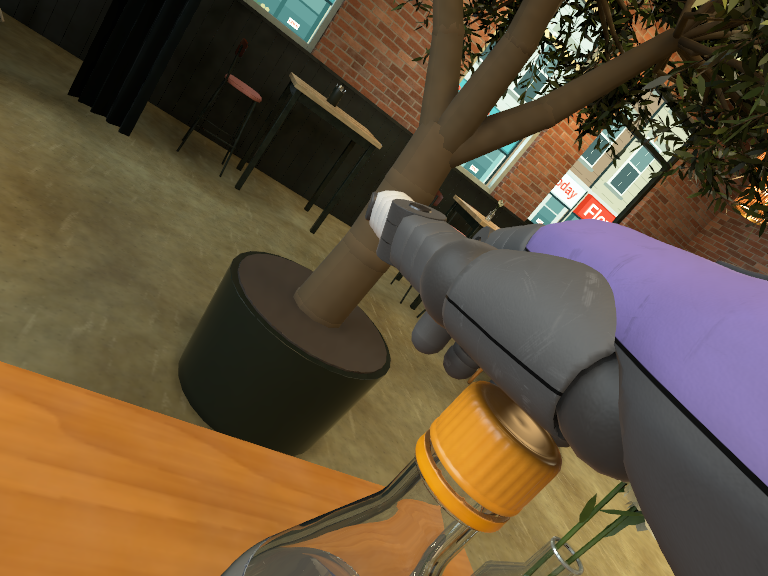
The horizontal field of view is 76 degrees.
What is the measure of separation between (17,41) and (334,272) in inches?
148.18

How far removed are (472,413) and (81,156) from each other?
138.34 inches

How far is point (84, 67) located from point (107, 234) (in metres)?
1.787

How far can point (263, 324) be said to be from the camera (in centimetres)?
172.3

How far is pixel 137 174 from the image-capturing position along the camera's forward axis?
129.28 inches

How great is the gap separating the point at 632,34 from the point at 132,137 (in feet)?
11.190

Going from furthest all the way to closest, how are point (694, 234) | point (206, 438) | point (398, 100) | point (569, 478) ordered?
1. point (694, 234)
2. point (398, 100)
3. point (569, 478)
4. point (206, 438)

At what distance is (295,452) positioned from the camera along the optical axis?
2036 millimetres

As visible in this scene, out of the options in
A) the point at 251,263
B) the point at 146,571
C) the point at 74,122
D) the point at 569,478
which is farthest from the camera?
the point at 569,478

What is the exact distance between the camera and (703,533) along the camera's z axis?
0.182 feet

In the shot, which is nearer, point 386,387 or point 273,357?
point 273,357

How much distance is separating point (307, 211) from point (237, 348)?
11.744 ft

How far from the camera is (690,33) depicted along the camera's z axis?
1659mm

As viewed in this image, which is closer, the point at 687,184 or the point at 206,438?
the point at 206,438

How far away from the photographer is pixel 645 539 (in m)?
3.838

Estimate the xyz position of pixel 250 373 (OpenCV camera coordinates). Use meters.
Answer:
(-0.483, 0.310, 1.779)

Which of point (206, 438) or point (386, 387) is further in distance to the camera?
point (386, 387)

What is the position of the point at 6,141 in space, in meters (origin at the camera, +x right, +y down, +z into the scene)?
(-1.990, -0.772, 2.589)

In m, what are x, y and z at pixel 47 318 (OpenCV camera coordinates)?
(-1.240, 0.112, 1.810)

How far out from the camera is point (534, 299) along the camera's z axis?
0.290ft

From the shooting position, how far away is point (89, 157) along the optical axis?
3.041 meters

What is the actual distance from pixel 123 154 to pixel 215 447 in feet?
11.817

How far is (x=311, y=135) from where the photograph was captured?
5.250 m
